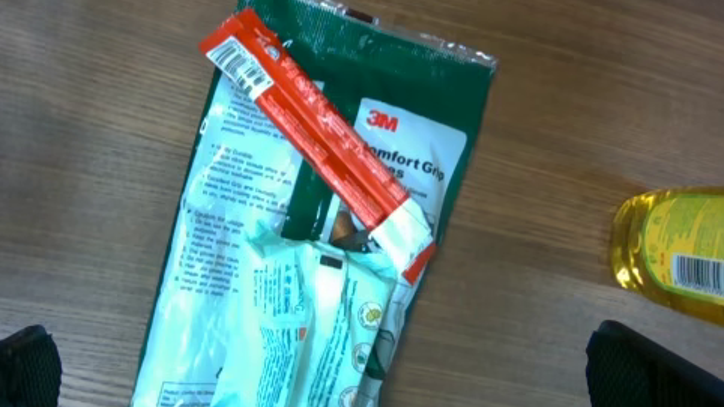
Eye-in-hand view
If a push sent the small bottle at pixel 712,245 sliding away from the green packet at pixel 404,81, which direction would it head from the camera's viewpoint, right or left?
right
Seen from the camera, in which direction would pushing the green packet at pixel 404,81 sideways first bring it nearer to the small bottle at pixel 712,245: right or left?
right
